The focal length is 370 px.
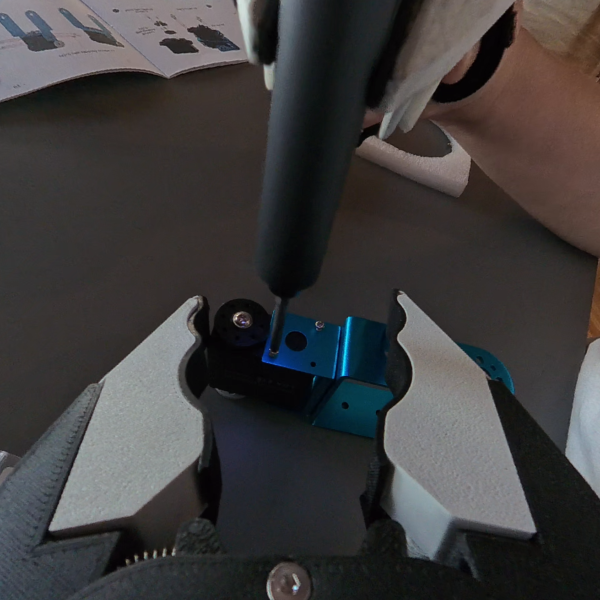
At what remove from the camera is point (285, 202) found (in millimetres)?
75

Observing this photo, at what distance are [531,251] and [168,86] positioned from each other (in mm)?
302

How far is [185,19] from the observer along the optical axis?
361 mm

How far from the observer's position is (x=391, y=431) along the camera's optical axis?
75 mm

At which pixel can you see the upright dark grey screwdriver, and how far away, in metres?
[317, 89], 0.059 metres

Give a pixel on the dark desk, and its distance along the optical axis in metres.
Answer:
[89,198], 0.214 metres

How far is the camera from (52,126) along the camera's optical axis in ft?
0.79

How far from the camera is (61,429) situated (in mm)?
77

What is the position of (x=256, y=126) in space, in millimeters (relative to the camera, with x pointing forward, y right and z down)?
(292, -33, -130)

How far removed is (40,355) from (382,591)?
166mm

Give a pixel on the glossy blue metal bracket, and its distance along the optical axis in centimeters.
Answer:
(305, 348), 13.3 centimeters

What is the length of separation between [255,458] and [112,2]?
15.85 inches

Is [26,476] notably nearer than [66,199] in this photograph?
Yes

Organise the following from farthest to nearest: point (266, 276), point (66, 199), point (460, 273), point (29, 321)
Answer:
point (460, 273) → point (66, 199) → point (29, 321) → point (266, 276)

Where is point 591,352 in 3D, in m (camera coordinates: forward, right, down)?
(0.220, 0.177, 0.032)

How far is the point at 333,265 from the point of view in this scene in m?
0.23

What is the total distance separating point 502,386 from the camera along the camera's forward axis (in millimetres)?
87

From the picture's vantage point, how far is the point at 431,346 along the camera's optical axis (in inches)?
4.00

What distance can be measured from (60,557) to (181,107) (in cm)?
29.7

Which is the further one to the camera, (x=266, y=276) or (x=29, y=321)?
(x=29, y=321)
